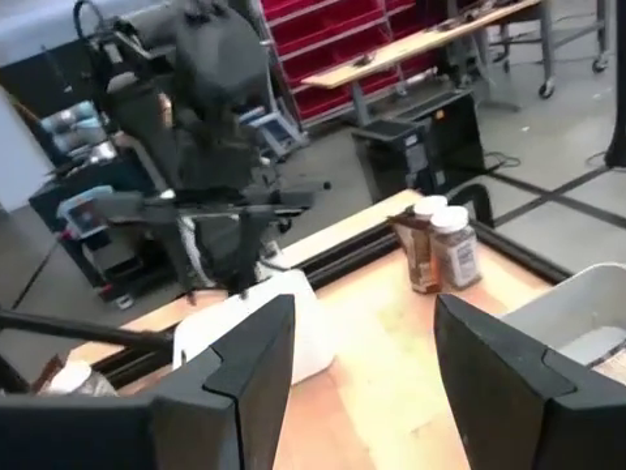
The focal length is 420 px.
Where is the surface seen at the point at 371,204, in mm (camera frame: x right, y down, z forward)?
(360, -189, 2605)

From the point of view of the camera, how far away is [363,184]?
286.8cm

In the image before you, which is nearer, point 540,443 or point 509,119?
point 540,443

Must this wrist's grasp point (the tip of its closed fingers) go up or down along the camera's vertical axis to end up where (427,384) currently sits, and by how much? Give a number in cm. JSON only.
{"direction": "down", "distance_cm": 14.8}

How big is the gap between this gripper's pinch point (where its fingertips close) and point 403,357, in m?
0.434

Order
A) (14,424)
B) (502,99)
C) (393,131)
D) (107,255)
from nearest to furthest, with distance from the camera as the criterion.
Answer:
1. (14,424)
2. (393,131)
3. (107,255)
4. (502,99)

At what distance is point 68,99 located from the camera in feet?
12.371

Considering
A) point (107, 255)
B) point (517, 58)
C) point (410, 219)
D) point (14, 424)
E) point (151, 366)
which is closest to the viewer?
point (14, 424)

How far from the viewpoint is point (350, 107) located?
13.786 feet

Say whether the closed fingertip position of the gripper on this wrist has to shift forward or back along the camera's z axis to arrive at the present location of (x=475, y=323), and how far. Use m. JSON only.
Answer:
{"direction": "back", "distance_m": 0.024}

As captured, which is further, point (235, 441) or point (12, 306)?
point (12, 306)

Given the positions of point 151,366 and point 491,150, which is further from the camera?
point 491,150

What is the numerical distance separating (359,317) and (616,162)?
2.259 m

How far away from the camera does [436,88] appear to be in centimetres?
404.2

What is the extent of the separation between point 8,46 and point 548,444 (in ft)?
17.109

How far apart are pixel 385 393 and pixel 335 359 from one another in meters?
0.092

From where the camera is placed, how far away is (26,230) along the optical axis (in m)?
4.533

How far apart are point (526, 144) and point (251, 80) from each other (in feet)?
9.350

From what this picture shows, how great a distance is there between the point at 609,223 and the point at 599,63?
93.29 inches

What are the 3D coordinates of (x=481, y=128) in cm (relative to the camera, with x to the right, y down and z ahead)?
(129.4, -81.4, 319.5)

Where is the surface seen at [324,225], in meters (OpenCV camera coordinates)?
(0.069, -0.059, 2.561)

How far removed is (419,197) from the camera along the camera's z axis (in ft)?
2.738

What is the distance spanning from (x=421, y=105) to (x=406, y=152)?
481mm

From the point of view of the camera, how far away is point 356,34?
3.643 m

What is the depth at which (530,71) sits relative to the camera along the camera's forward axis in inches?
154.60

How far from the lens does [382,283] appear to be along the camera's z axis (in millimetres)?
649

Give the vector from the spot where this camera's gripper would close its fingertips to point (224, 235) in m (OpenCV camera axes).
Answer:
(-0.098, -0.018, 0.300)
